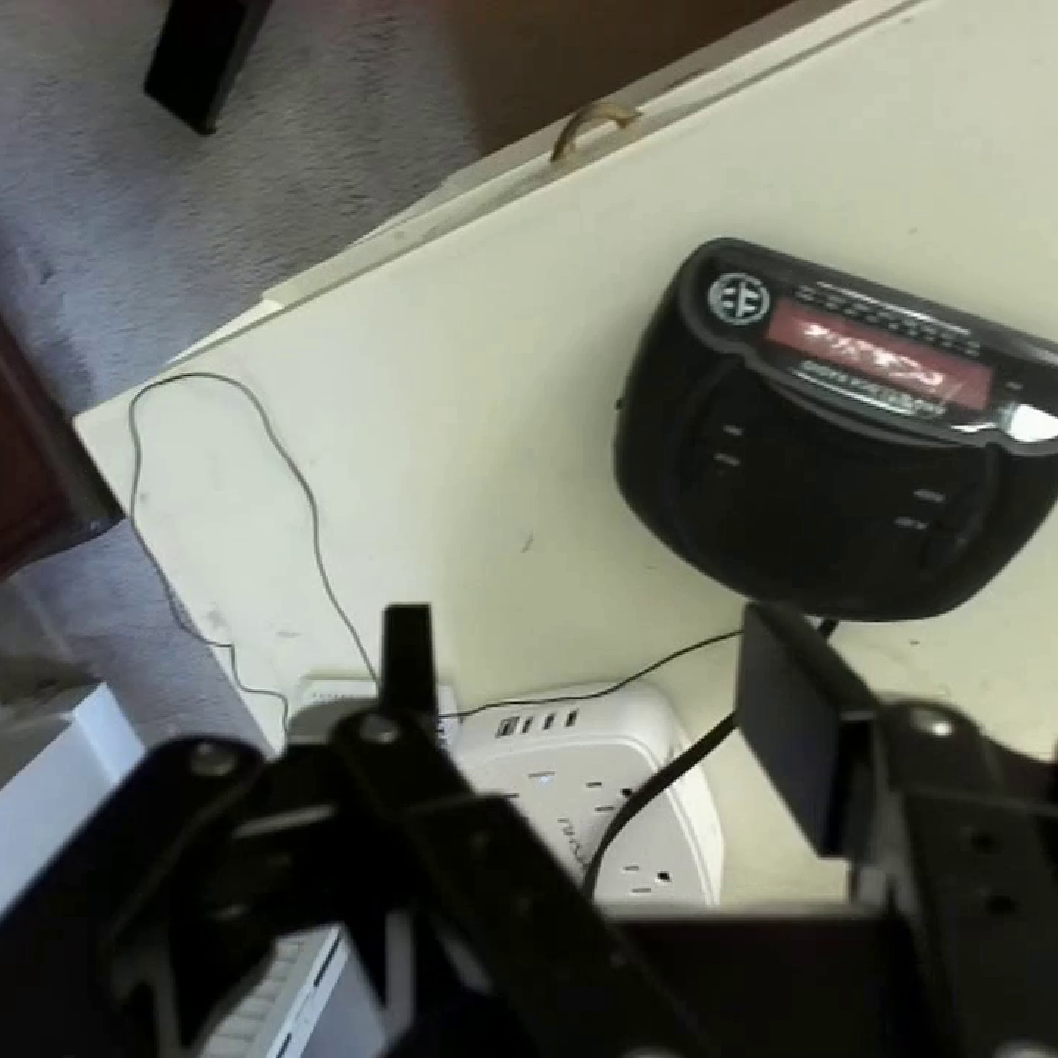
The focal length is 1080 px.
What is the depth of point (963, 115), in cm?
32.6
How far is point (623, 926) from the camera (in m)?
0.093
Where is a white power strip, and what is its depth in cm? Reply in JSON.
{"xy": [565, 754], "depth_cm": 44.1}
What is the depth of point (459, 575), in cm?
46.5
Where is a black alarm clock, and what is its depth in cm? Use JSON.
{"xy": [853, 428], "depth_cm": 33.2}
